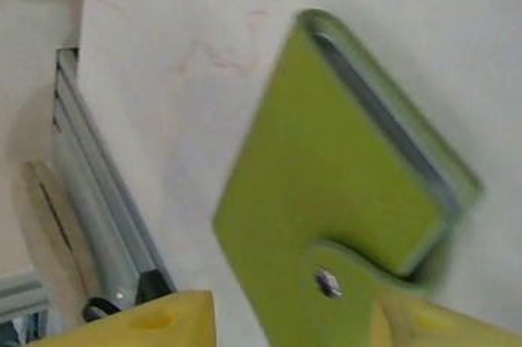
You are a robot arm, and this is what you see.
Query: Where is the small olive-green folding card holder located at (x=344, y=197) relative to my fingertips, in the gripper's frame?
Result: 1.5 cm right; 2.6 cm down; 7.0 cm forward
